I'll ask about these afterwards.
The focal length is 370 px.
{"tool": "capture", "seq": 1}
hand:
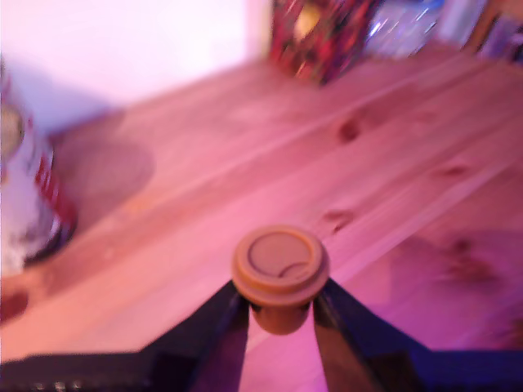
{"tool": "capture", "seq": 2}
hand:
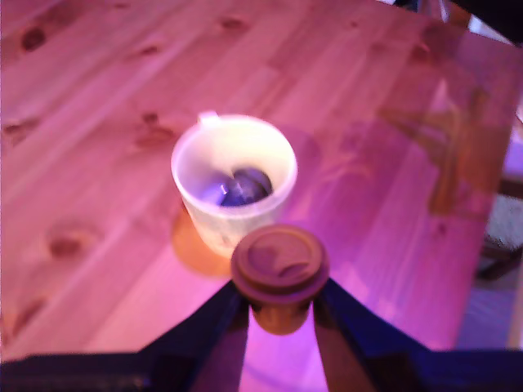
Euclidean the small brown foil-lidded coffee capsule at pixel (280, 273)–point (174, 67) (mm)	365
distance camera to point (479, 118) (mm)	385
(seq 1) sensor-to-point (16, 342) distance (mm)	303
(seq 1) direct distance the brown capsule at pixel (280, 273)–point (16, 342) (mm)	306
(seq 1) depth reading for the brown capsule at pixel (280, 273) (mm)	100
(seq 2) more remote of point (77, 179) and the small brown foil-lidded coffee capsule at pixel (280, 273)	point (77, 179)
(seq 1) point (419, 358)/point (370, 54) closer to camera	point (419, 358)
